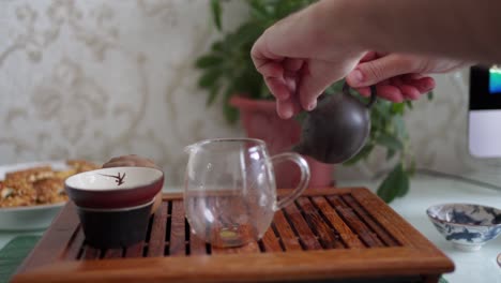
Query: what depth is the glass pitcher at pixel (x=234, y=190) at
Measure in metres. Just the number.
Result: 0.671
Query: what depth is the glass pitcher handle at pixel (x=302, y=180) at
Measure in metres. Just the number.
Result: 0.683
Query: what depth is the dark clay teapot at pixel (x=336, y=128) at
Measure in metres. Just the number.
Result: 0.718
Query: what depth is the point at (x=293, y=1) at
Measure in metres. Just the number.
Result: 0.977
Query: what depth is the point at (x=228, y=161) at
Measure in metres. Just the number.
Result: 0.666
